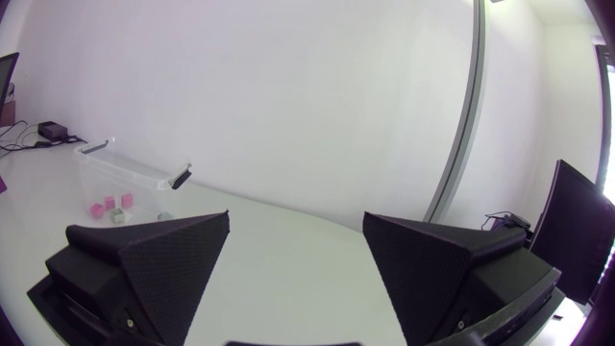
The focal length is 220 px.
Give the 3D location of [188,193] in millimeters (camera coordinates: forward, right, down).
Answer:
(673, -374, 108)

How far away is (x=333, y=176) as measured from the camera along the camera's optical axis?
79.9cm

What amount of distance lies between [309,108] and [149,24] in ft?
2.480

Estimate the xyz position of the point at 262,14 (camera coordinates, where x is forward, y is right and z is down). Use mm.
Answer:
(636, -126, -517)

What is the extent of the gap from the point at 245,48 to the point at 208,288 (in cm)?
71.3

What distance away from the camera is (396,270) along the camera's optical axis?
71 millimetres

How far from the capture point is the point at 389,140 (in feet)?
2.554

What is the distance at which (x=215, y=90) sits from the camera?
69.7cm

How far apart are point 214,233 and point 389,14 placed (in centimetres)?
91.0

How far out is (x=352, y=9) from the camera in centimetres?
64.3

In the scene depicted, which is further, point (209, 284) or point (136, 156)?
point (136, 156)

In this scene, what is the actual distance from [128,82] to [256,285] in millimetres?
885

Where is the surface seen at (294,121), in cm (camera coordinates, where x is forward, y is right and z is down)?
(74.2, -1.5, -13.8)

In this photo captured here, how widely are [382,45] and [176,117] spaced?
0.811 meters

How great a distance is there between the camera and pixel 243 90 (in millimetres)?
704

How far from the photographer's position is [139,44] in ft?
2.023

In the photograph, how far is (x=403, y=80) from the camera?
723 mm

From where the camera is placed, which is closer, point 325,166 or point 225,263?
point 225,263

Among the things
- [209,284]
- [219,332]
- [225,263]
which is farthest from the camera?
[225,263]

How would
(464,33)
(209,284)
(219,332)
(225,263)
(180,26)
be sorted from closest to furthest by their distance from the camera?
(219,332) → (209,284) → (225,263) → (180,26) → (464,33)

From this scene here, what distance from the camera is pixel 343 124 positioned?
2.472ft

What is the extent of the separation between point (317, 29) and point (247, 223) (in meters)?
0.684

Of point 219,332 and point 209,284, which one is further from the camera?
point 209,284
